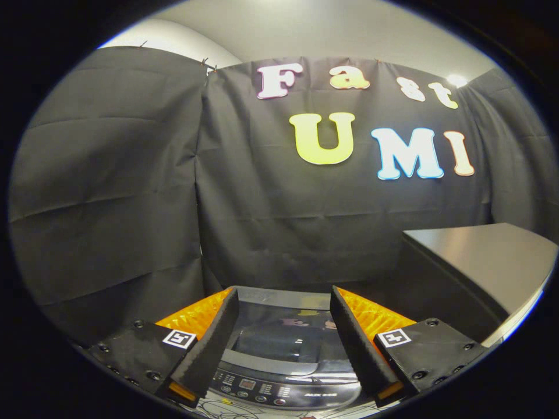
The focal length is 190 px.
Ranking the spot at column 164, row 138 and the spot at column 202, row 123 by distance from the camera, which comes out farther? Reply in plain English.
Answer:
Depth comparison of the spot at column 164, row 138 and the spot at column 202, row 123: the farther is the spot at column 202, row 123.
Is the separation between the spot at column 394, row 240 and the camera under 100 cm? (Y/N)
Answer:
Y
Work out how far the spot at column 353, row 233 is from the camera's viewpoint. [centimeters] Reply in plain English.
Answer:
The estimated depth of the spot at column 353, row 233 from the camera is 84.4 cm.
